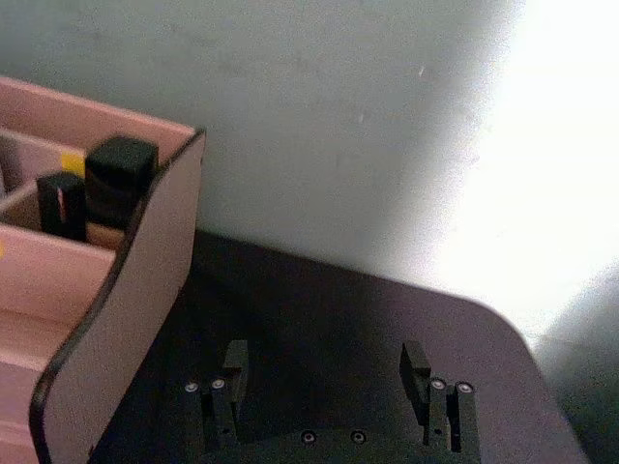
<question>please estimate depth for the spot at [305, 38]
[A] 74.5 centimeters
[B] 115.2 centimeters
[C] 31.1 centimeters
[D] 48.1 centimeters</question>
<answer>C</answer>
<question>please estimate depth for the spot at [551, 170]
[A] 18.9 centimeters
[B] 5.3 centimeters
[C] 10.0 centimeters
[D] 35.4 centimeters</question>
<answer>D</answer>
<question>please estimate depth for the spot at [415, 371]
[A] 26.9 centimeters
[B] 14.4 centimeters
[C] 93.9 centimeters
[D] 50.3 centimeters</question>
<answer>B</answer>
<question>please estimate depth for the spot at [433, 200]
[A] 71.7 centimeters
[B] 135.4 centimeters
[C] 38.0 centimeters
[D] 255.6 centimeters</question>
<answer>C</answer>
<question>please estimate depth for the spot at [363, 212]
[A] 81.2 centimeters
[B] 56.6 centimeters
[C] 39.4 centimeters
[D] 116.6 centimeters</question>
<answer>C</answer>
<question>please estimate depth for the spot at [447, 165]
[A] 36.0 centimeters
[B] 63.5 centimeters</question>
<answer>A</answer>
